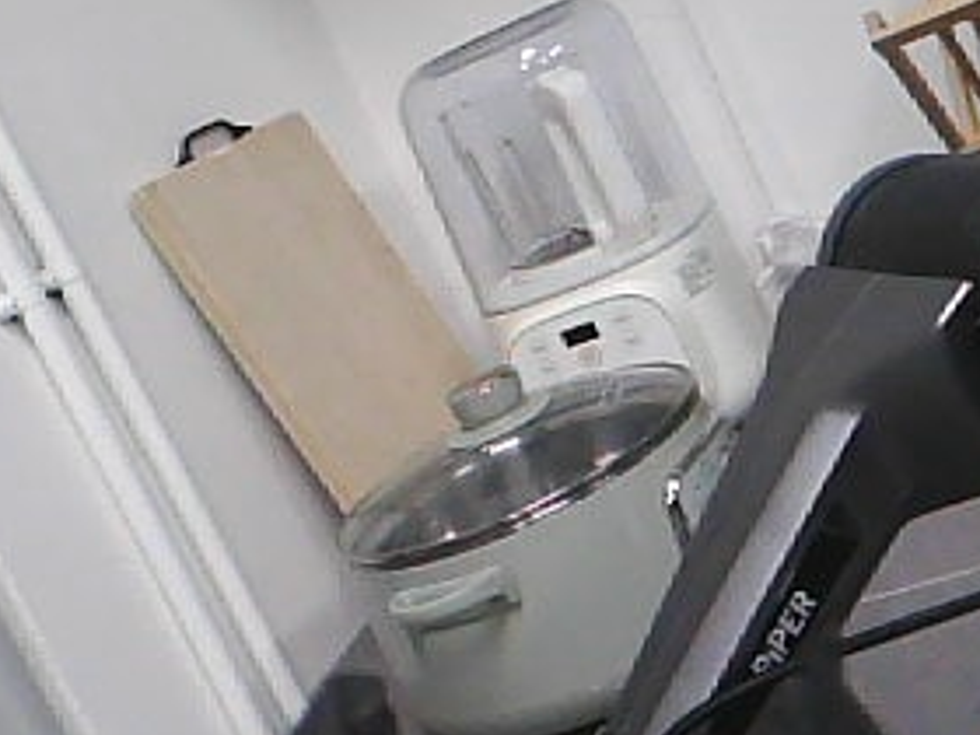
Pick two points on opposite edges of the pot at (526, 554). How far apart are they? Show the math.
Physical size ~ 22.9 cm
Edge pixels: (427, 729), (587, 371)
Size in the image = sqrt((587 - 427)**2 + (729 - 371)**2) = 392 px
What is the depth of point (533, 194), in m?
1.32
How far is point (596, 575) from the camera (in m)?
0.91
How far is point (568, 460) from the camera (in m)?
0.95
